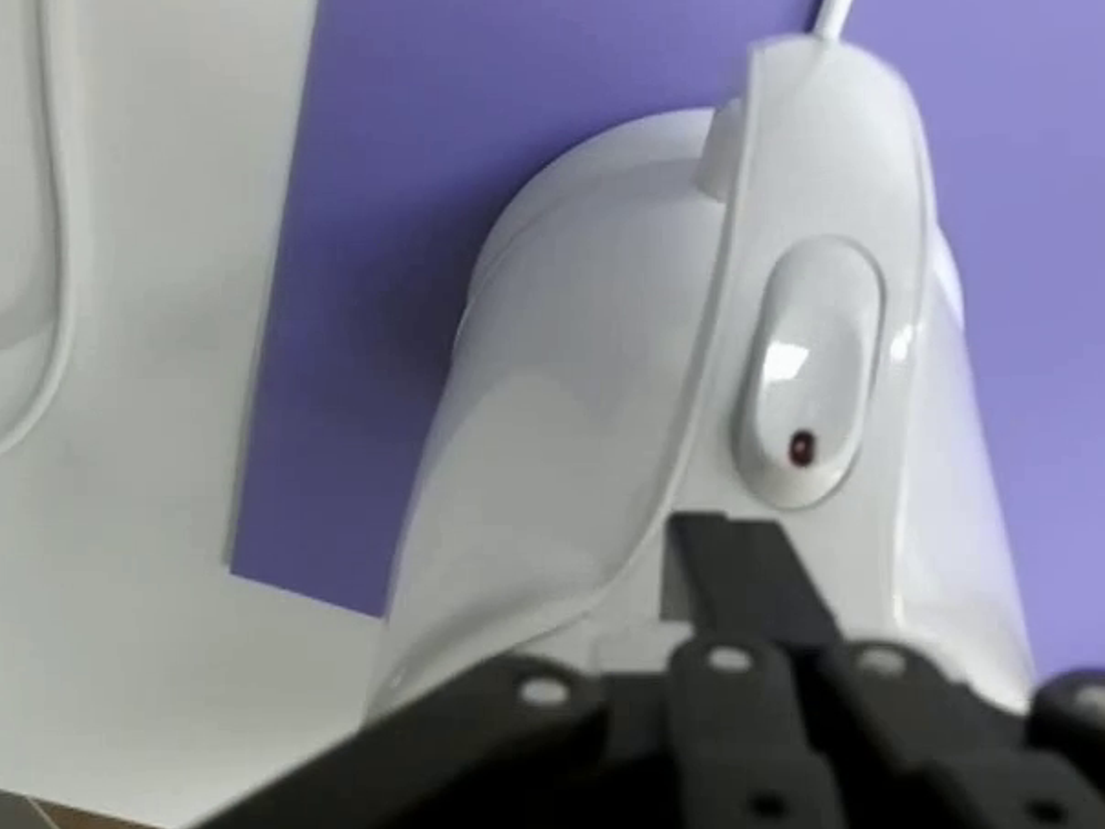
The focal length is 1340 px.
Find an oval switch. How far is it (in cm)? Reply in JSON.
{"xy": [816, 344], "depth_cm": 19.0}
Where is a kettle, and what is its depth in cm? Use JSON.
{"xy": [555, 418], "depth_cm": 24.9}
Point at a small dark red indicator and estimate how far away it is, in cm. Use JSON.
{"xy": [802, 447], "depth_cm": 19.5}
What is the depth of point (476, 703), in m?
0.118
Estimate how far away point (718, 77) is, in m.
0.336
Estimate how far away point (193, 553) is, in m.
0.463
